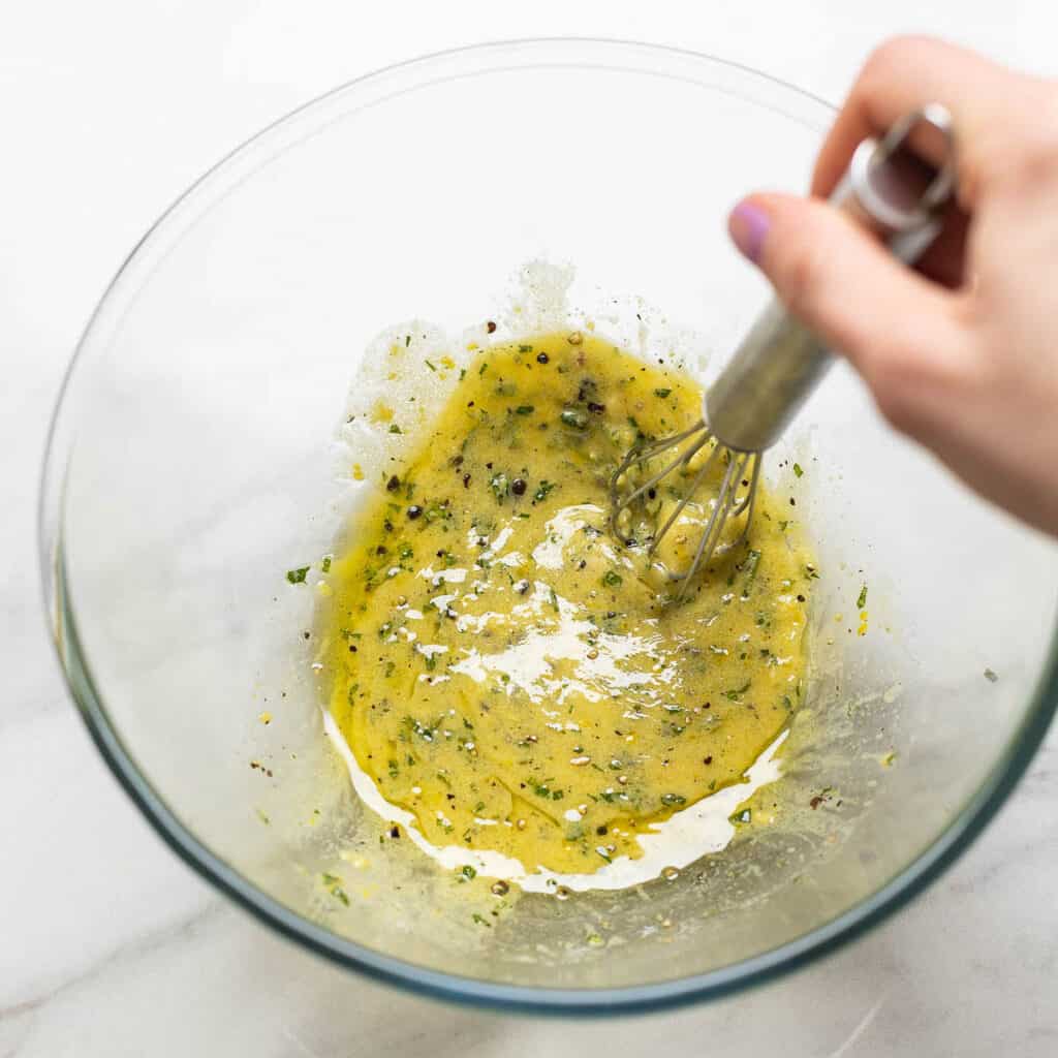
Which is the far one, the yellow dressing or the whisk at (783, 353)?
the yellow dressing
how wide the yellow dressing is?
about 12.8 centimeters
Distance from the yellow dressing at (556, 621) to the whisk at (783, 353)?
about 14.3 centimeters
